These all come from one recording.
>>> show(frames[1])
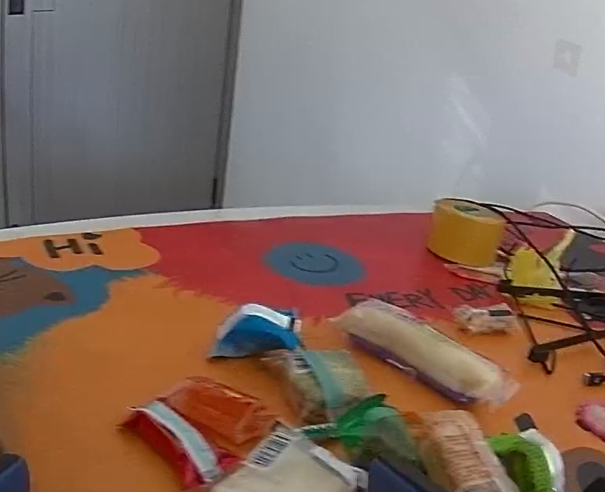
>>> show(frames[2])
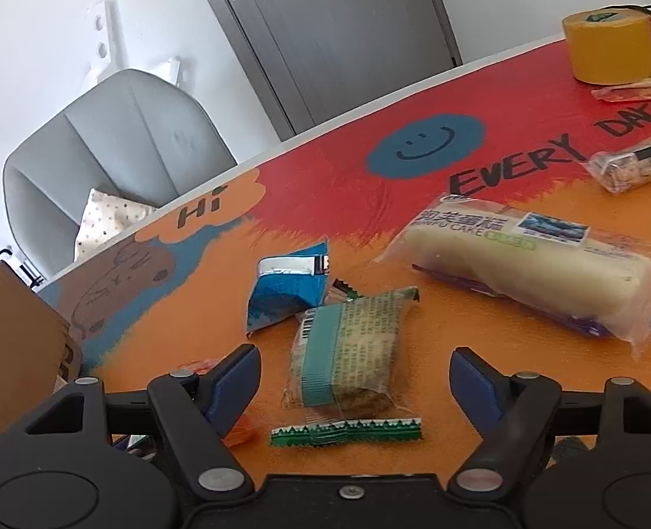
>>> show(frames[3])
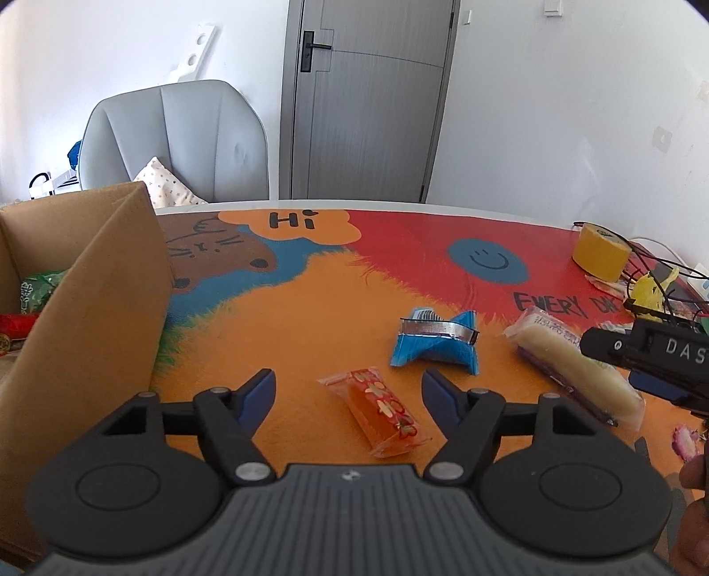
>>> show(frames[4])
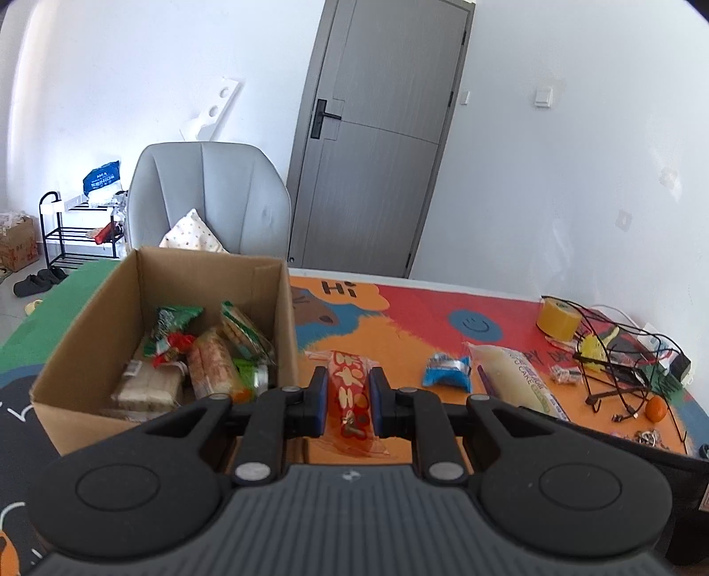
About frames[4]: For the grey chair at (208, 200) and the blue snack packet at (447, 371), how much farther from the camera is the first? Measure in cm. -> ~49.1 cm.
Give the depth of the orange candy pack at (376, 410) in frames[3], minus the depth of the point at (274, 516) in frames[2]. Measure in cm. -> 10.3 cm.
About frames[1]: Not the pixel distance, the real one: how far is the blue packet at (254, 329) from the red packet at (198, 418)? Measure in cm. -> ~8.8 cm.
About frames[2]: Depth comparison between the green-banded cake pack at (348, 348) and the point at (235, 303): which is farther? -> The point at (235, 303).
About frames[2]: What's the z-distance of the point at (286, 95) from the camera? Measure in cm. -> ~175.2 cm.
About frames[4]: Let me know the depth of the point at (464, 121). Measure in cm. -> ~156.7 cm.
